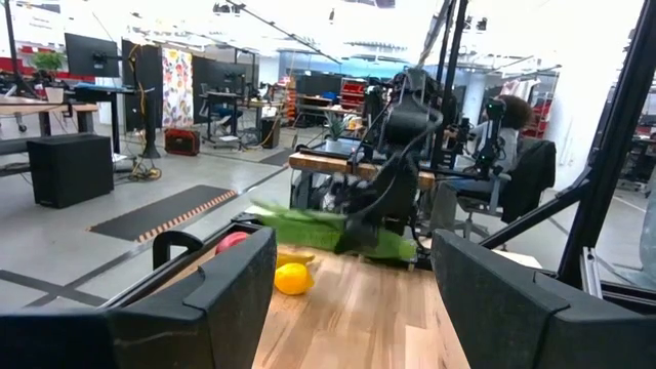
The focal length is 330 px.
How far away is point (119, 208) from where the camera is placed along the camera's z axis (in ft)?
9.531

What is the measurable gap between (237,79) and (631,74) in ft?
18.497

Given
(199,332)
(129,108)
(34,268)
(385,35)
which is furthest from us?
(385,35)

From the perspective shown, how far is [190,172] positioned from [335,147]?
9.041ft

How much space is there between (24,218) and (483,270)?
11.286 ft

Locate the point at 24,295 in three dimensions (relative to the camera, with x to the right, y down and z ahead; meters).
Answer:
(-1.595, 0.565, 1.715)

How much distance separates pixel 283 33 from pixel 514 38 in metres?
3.435

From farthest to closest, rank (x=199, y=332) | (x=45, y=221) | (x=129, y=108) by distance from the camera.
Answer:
1. (x=129, y=108)
2. (x=45, y=221)
3. (x=199, y=332)

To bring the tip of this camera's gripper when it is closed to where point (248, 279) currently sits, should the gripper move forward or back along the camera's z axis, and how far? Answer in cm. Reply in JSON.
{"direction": "back", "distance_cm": 3.2}

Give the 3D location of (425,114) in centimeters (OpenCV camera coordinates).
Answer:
(15.5, -11.8, 53.7)

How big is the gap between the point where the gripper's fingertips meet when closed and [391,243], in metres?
0.486

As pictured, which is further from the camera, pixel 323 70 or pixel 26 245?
pixel 323 70

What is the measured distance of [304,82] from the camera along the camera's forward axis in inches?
216.88

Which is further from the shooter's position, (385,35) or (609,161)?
(385,35)

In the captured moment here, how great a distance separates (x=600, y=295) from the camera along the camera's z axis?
578 mm

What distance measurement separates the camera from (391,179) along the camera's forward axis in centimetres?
54.3

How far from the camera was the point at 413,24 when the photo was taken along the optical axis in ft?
16.314

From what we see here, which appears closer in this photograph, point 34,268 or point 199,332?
point 199,332

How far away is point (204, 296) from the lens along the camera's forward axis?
0.203 feet

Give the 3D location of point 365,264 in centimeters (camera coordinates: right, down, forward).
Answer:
(7.5, 16.5, 70.5)

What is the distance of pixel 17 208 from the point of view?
8.785 feet

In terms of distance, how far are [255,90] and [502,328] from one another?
5.927 metres

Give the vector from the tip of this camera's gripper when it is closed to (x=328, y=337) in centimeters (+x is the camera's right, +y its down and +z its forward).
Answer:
(-1.2, 20.1, 37.5)

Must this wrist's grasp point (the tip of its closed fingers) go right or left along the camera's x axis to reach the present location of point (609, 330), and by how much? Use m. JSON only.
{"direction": "right", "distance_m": 0.030}

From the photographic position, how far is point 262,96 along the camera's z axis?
5.644 metres

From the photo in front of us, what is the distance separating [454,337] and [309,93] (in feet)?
17.657

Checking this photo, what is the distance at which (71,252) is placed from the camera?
214.6cm
